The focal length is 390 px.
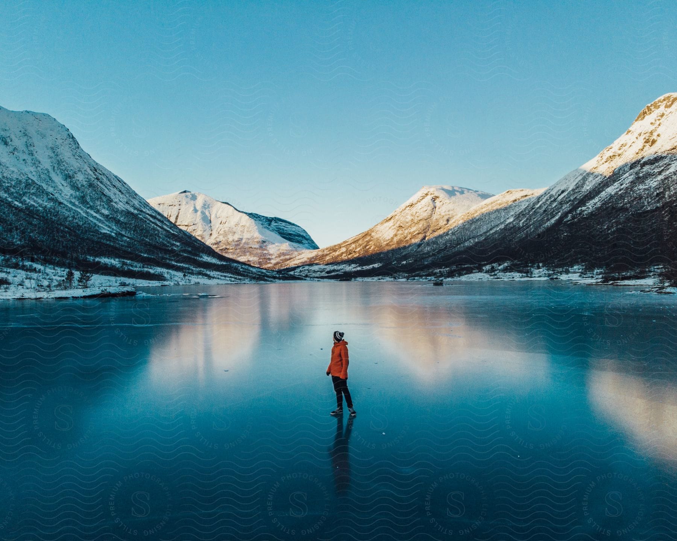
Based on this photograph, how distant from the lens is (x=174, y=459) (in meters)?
7.02

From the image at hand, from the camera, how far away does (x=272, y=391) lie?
1104 cm

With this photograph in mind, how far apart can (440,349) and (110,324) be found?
21.5 m

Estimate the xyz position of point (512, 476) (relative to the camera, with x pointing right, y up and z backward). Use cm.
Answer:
(278, -329, -625)

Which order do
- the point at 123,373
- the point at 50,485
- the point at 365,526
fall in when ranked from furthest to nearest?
the point at 123,373, the point at 50,485, the point at 365,526

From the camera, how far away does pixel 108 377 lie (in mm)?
12711

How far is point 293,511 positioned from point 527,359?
11922 millimetres

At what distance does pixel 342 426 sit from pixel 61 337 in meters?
18.7

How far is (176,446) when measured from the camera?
297 inches

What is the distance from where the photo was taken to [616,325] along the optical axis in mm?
21578

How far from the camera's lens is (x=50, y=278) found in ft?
237

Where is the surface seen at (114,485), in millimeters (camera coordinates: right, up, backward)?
(-3506, -3370, -6145)

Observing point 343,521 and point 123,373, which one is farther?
point 123,373

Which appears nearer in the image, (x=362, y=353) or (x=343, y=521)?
(x=343, y=521)

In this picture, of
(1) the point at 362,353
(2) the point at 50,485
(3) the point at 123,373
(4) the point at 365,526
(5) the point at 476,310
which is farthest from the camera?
(5) the point at 476,310

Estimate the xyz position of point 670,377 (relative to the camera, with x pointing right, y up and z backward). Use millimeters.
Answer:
(9880, -3170, -11672)

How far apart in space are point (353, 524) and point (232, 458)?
108 inches

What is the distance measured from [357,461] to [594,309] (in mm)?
31136

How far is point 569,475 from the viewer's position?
6.30 m

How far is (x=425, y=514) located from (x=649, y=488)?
3533 mm

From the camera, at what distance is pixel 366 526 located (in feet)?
16.9

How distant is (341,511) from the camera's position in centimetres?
538

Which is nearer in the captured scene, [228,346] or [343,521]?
[343,521]
